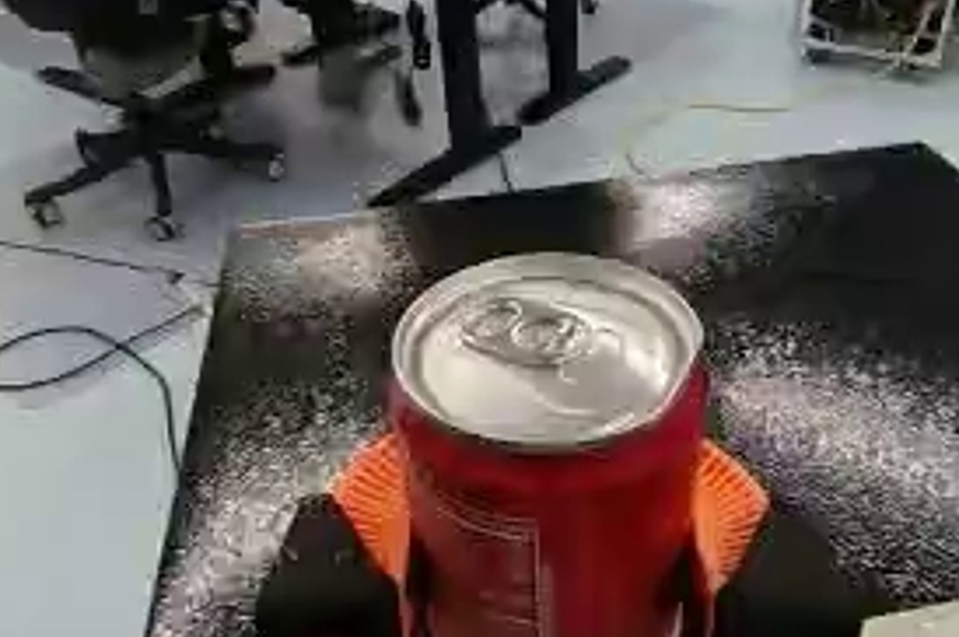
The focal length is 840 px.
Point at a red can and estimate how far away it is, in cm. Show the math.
Location: (547, 558)
Endpoints: (411, 514), (687, 514)
Size in the image = 687 - 411 = 276 px
True size ≈ 5.0 cm
Depth = focal length × true size / size in the image = 840 × 5.0 / 276 = 15.2 cm
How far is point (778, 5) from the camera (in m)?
3.523
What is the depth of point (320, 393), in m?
0.397
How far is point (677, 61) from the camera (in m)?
3.005
